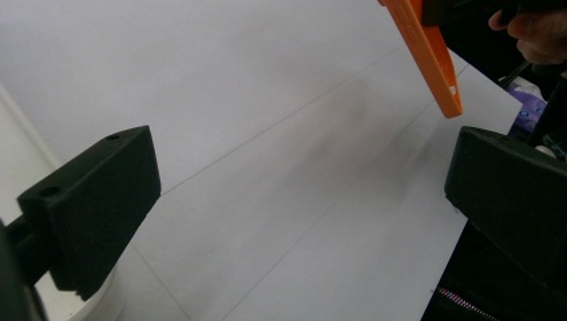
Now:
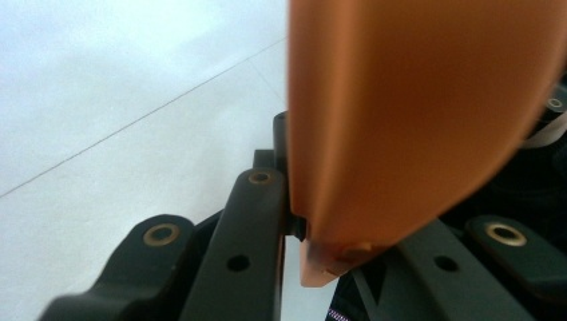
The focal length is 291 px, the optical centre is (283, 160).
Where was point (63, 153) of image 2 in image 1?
[238, 142]
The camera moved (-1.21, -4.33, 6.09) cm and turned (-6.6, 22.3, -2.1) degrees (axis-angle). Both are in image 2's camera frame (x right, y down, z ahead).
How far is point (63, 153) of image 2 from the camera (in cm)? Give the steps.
In image 1: (238, 142)
Lens distortion: small
With the camera's turn undone = (238, 142) rotated by (6.6, -22.3, 2.1) degrees = (107, 98)
Shift in y = 98 - 153 = -55 px
Pixels from centre = 98 - 160 = -62 px
Depth = (focal length * move down - pixels from centre * move ahead) / shift = (291 * (-4.33) - (-62) * 6.09) / (-55) = (-1260.03 - (-377.58)) / (-55) = -882.45 / (-55) = 16.0 cm
